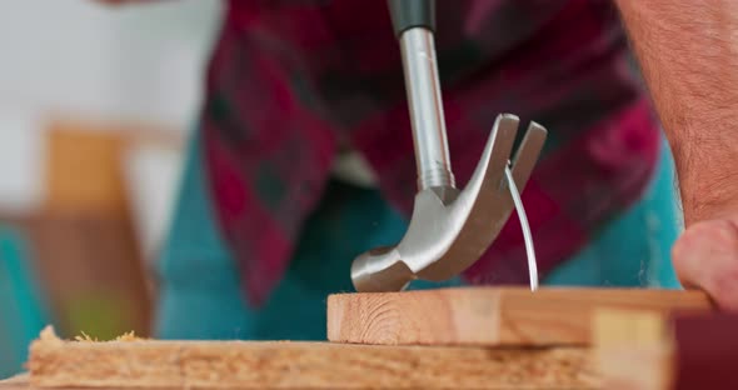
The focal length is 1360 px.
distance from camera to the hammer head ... 0.740 metres.
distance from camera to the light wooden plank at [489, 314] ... 0.596 metres.
